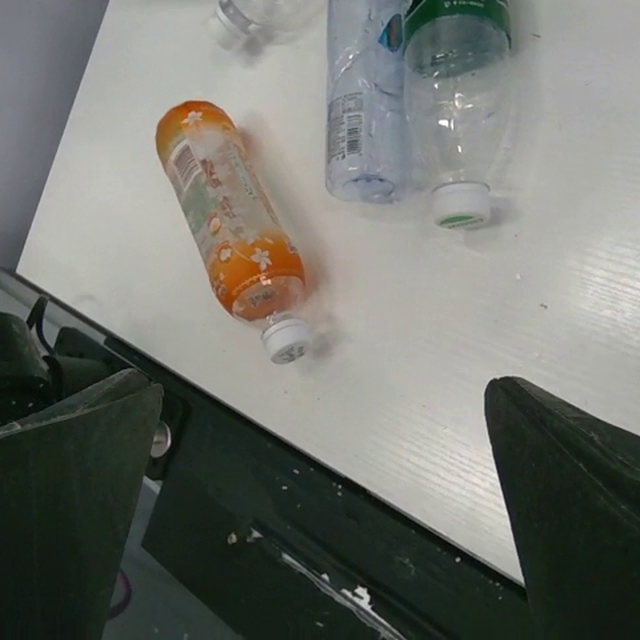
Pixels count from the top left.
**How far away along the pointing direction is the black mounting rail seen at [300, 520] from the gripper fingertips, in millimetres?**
62 millimetres

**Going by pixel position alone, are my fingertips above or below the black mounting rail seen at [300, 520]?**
above

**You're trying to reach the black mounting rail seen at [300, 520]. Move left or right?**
left

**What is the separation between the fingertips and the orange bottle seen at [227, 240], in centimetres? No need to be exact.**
25 centimetres

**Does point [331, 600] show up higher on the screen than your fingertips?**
no

